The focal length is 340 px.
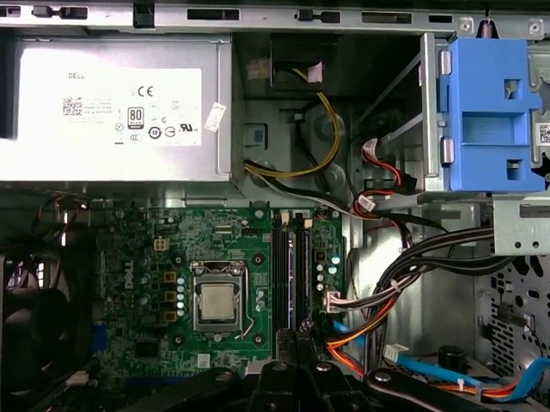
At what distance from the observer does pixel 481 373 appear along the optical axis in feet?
0.989

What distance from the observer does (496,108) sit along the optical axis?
0.579 ft

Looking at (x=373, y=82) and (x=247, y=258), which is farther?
(x=247, y=258)

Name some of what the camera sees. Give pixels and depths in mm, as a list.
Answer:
- processor socket [216,303]: 315 mm
- silver power supply [112,108]: 183 mm

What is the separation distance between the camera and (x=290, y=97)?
1.085 feet

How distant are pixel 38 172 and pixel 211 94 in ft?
0.335

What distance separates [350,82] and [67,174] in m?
0.214

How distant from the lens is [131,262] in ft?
1.050

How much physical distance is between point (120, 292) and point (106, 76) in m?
0.210

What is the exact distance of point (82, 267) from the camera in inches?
10.22

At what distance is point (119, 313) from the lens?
31.8 centimetres

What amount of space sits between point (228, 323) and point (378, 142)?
8.20 inches

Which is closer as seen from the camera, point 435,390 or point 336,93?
point 435,390

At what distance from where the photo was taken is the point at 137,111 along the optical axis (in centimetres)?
18.3

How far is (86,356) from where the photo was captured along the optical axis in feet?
0.841

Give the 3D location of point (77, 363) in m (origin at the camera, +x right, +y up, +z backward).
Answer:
(-0.146, -0.113, -0.248)

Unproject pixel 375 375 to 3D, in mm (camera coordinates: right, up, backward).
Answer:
(31, -52, -106)
